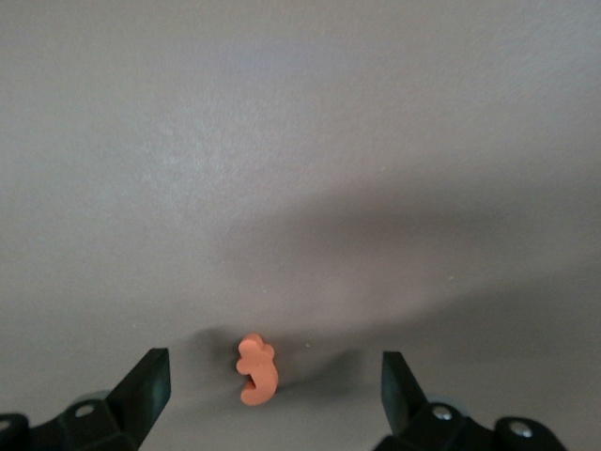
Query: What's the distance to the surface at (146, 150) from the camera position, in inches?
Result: Looks like 6.5 in.
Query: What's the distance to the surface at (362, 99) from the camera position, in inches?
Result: Looks like 6.1 in.
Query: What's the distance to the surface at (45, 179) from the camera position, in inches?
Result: Looks like 6.7 in.
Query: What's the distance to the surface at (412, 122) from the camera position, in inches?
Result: Looks like 6.1 in.
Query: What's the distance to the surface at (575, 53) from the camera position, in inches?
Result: Looks like 5.7 in.
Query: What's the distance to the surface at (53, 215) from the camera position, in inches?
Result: Looks like 6.8 in.
